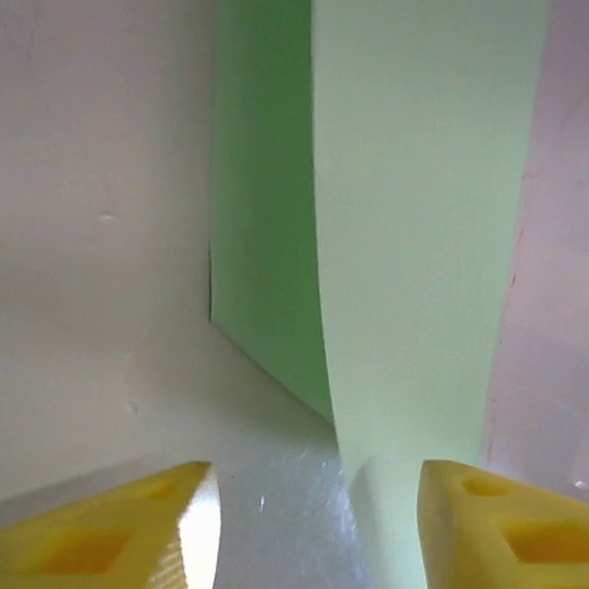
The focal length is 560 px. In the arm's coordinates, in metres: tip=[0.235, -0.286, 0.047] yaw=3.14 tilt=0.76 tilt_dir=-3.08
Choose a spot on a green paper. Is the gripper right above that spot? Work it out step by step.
Green paper: at (243, 297)
Where the gripper would land: (212, 409)
Offset right in the picture ≈ 0.008 m
Offset up in the picture ≈ 0.023 m
Picture right, in the arm's axes = (cos(yaw), sin(yaw)) = (cos(3.14), sin(3.14)) = (-1.000, 0.002)
Picture up, in the arm's axes = (-sin(yaw), cos(yaw)) = (-0.002, -1.000)
Move = offset right * picture right + offset up * picture up = 0.008 * (-1.000, 0.002) + 0.023 * (-0.002, -1.000) = (-0.008, -0.023) m
Goal = tip + move = (0.235, -0.286) + (-0.008, -0.023) = (0.227, -0.309) m
Distance to move = sqrt((-0.008)^2 + (-0.023)^2) = 0.024 m
Lined up (within 0.02 m)? 0.024 >= 0.02, so no
